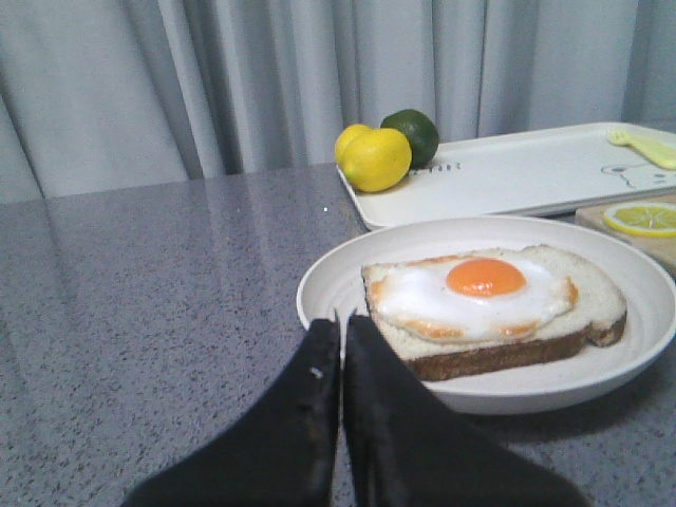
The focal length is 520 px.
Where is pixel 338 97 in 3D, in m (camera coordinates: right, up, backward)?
(-0.001, 0.178, -0.698)

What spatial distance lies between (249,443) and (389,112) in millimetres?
682

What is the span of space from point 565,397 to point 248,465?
0.576ft

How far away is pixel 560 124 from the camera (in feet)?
2.509

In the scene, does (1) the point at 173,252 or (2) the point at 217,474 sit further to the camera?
(1) the point at 173,252

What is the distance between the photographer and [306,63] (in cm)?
67.2

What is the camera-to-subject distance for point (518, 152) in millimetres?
641

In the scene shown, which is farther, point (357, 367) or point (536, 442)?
point (536, 442)

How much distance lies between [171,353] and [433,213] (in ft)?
0.871

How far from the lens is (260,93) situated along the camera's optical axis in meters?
0.695

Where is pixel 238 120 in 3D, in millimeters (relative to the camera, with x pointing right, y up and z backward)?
(-135, 147, -698)

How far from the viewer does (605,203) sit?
43.7 cm

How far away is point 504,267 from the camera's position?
294 mm

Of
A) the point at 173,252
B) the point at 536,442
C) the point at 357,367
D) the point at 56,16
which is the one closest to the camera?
the point at 357,367

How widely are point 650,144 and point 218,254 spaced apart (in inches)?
19.19

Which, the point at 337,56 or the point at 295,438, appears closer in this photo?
the point at 295,438

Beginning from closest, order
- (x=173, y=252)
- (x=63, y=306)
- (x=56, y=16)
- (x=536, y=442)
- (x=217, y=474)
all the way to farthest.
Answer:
(x=217, y=474), (x=536, y=442), (x=63, y=306), (x=173, y=252), (x=56, y=16)

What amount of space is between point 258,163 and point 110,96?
199 mm

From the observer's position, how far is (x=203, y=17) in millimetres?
662

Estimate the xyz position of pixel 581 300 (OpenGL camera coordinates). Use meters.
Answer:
(0.128, -0.037, -0.275)

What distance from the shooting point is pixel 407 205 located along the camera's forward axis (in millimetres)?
503

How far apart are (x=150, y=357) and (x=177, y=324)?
0.035 meters

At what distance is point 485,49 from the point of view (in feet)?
2.293
